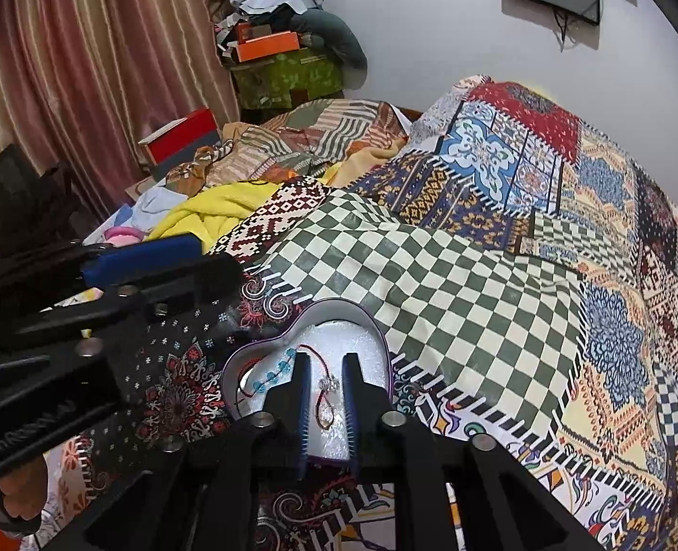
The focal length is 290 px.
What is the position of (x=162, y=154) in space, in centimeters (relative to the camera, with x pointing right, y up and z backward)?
(-60.1, 43.1, -81.8)

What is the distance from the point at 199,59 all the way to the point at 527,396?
5.905 ft

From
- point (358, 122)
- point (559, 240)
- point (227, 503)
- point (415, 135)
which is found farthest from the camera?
point (358, 122)

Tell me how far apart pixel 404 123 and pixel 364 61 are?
32.87 inches

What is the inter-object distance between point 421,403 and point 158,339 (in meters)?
0.23

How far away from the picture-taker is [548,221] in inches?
12.64

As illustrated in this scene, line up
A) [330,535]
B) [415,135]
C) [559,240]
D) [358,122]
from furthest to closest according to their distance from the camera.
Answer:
[358,122] > [415,135] > [559,240] > [330,535]

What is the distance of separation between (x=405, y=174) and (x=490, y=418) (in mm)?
312

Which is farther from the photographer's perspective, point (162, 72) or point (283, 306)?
point (162, 72)

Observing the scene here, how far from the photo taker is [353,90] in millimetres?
1433

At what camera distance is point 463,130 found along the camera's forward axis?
0.38m

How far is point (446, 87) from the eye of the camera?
3.644 feet

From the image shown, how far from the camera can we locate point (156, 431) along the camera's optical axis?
0.17 meters

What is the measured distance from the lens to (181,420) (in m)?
0.17

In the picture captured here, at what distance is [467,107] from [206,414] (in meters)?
0.55

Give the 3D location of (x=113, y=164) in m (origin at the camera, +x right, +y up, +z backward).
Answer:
(-1.141, 0.595, -1.090)

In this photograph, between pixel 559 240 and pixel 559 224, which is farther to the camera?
pixel 559 224

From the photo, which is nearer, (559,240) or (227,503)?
(227,503)

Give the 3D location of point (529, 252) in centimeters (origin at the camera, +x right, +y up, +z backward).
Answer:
(19.9, 2.6, -25.9)

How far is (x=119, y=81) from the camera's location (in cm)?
91.0

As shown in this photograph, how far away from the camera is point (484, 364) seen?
15.7cm

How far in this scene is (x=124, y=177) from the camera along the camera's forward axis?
117.0cm

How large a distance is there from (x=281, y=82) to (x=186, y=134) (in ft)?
1.85
